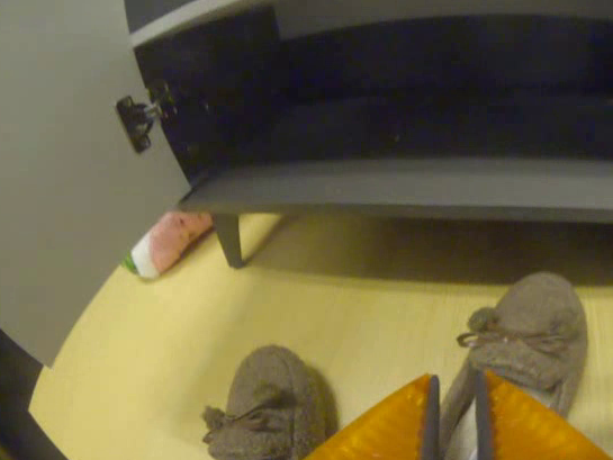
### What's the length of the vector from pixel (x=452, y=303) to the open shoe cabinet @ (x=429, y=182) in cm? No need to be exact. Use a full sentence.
Taking depth into account, pixel (x=452, y=303) and the open shoe cabinet @ (x=429, y=182) are 13 centimeters apart.

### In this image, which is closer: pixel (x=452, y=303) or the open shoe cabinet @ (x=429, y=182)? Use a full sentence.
Comparing pixel (x=452, y=303) with the open shoe cabinet @ (x=429, y=182), the nearer to the camera is the open shoe cabinet @ (x=429, y=182).

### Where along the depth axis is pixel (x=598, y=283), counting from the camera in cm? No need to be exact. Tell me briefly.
Pixel (x=598, y=283) lies at roughly 25 centimeters from the camera.

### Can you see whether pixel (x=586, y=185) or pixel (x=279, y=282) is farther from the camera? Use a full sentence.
Checking pixel (x=586, y=185) against pixel (x=279, y=282), the farther from the camera turns out to be pixel (x=279, y=282).

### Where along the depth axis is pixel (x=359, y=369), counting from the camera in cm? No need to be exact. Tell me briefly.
The image puts pixel (x=359, y=369) at a depth of 28 centimeters.

